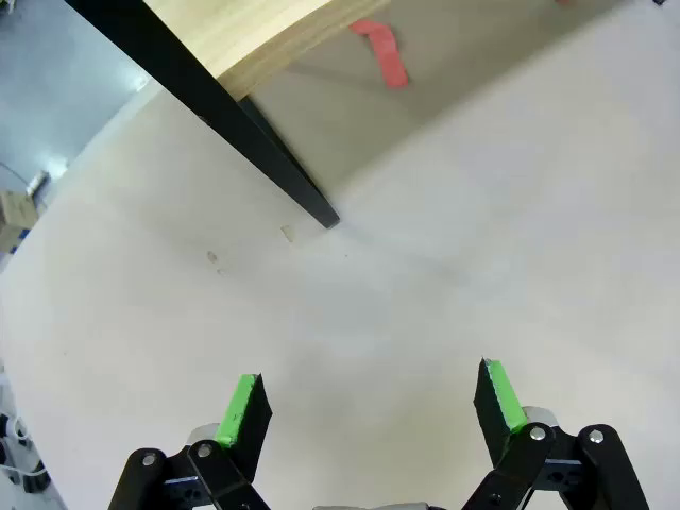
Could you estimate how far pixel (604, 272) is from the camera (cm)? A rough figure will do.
approximately 21 cm

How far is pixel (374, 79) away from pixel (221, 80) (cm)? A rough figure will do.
approximately 19 cm

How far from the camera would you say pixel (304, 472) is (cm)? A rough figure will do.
approximately 23 cm

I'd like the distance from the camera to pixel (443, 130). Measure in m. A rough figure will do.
approximately 0.25 m

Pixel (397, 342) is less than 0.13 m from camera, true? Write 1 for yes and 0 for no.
0

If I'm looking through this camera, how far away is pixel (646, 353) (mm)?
approximately 201 mm

